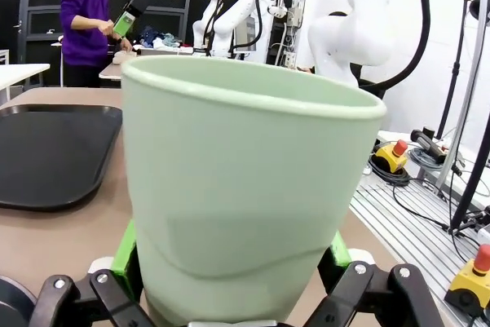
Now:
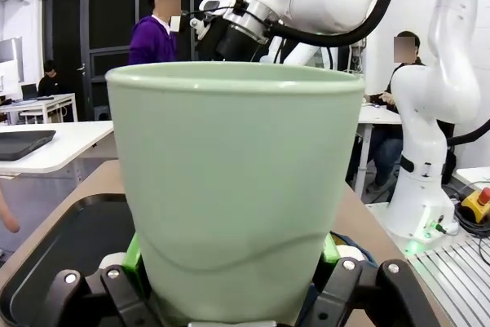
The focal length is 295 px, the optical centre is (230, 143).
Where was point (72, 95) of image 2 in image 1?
[7, 51]
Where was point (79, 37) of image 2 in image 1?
out of view
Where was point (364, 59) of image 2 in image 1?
[298, 37]
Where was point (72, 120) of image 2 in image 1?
hidden
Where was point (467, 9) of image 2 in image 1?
out of view
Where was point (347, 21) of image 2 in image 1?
out of view
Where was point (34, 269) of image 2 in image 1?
out of view
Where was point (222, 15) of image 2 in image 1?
out of view
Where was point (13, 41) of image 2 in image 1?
out of view
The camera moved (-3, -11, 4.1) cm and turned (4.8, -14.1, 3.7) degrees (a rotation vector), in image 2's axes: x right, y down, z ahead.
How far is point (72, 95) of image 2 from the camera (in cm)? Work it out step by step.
In image 1: (7, 51)
Lens distortion: too large to triangulate
Depth ≈ 374.4 cm
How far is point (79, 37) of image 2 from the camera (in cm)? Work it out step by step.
In image 1: out of view, so can't triangulate
Depth ≈ 428.5 cm
